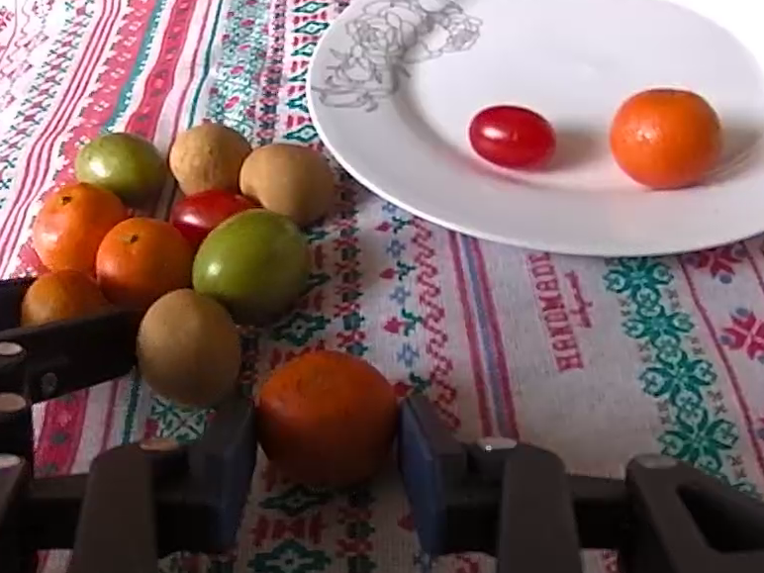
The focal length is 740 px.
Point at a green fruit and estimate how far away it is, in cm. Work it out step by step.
Position in the image: (251, 263)
Edge pixels: (211, 230), (300, 298)
Size in the image = √((300 − 211)² + (298 − 230)²) = 112 px
True size ≈ 3.1 cm
Distance from the camera = focal length × true size ÷ size in the image = 740 × 3.1 ÷ 112 = 20.5 cm
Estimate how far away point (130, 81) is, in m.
0.32
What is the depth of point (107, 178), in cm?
24.5
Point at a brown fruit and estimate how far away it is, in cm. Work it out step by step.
Position in the image: (188, 360)
Edge pixels: (188, 289), (188, 407)
Size in the image = 407 − 289 = 118 px
True size ≈ 2.9 cm
Distance from the camera = focal length × true size ÷ size in the image = 740 × 2.9 ÷ 118 = 18.2 cm
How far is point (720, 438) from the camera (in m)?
0.15
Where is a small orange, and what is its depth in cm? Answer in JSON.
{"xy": [665, 137], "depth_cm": 18.8}
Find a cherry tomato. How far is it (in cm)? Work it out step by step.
Position in the image: (512, 135)
Edge pixels: (468, 136), (556, 139)
Size in the image = √((556 − 468)² + (139 − 136)²) = 88 px
True size ≈ 2.7 cm
Distance from the camera = focal length × true size ÷ size in the image = 740 × 2.7 ÷ 88 = 22.7 cm
